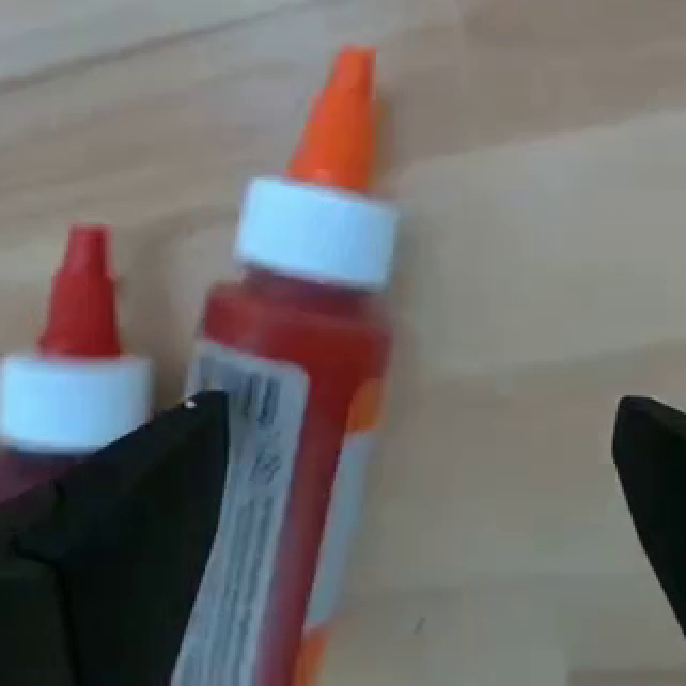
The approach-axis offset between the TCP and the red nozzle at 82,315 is 2.6 centimeters.
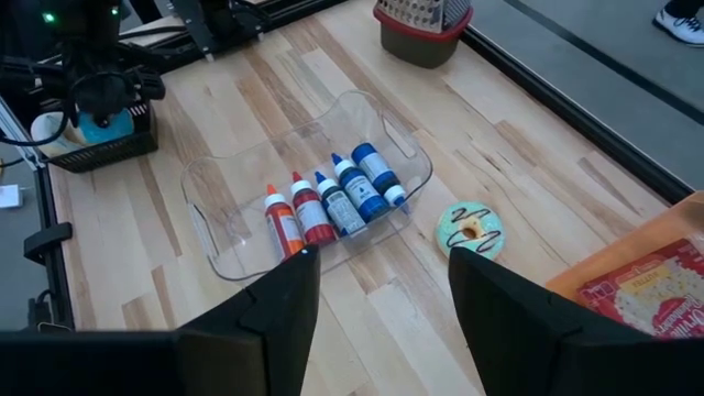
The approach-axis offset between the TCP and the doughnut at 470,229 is 30.2 centimeters.
